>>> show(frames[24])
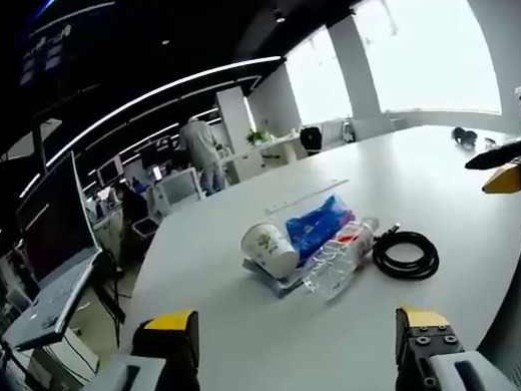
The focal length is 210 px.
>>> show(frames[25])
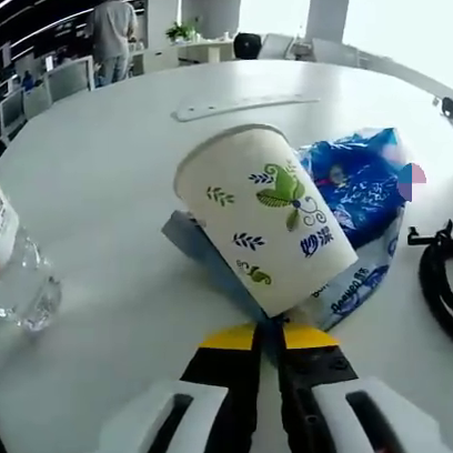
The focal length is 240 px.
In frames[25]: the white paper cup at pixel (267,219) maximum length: 82 mm
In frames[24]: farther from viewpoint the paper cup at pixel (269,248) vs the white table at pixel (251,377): the paper cup
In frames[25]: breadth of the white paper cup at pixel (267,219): 54 mm
